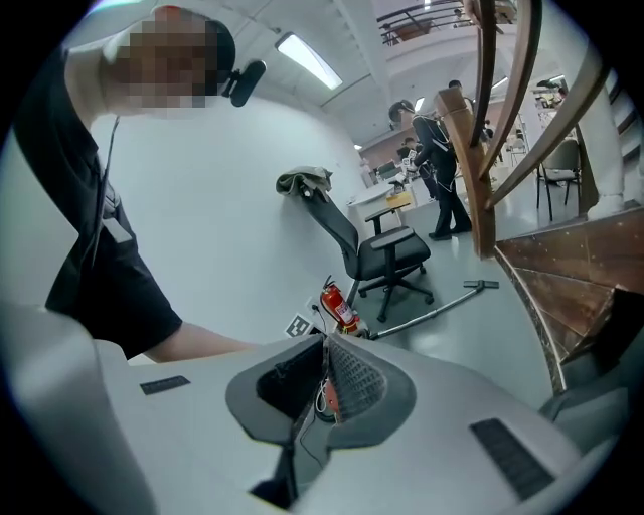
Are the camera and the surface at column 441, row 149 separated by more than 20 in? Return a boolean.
true
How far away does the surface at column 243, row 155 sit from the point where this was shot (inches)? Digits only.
33.2
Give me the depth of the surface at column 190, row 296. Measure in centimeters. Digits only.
50.5
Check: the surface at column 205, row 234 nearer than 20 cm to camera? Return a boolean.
false
